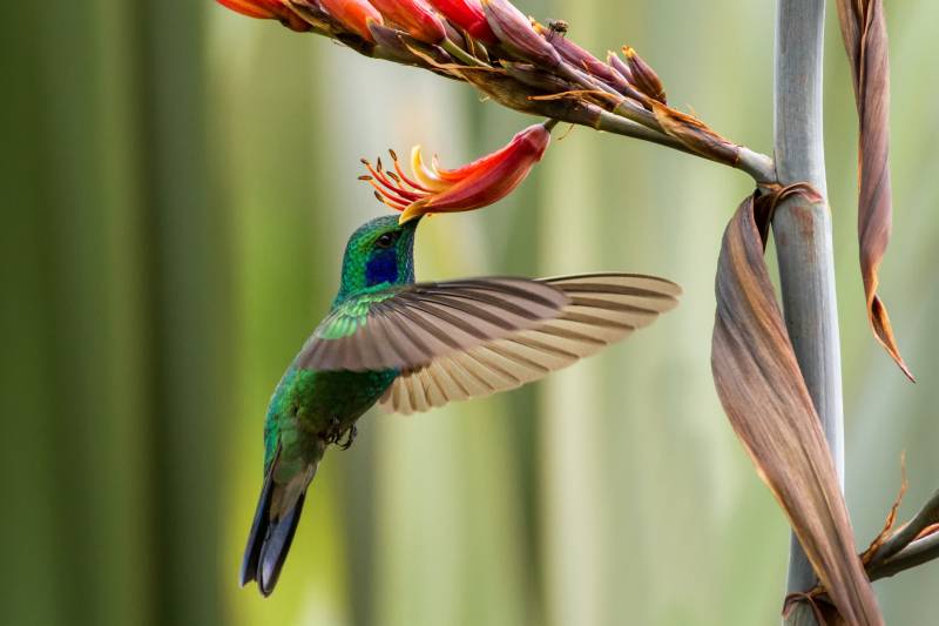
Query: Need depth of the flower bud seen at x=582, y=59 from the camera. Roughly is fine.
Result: The camera is 8 in from the flower bud seen at x=582, y=59.
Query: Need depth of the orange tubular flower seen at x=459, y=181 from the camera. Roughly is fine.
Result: The camera is 9 in from the orange tubular flower seen at x=459, y=181.
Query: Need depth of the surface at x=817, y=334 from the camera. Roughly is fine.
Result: The camera is 7 in from the surface at x=817, y=334.
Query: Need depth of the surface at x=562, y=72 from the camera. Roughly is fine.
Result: The camera is 8 in from the surface at x=562, y=72.
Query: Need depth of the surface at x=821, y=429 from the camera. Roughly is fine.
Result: The camera is 7 in from the surface at x=821, y=429.
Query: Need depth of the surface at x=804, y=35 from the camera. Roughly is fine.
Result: The camera is 7 in from the surface at x=804, y=35.
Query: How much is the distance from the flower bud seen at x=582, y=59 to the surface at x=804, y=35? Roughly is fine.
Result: About 1 in apart.
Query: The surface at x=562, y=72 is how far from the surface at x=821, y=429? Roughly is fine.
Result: Estimated: 2 in.
